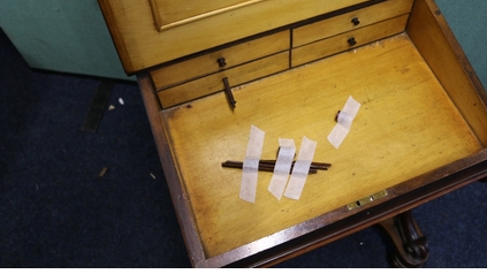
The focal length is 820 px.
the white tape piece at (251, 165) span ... 0.11 meters
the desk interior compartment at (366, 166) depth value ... 1.28 meters
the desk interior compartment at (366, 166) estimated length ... 0.52 meters
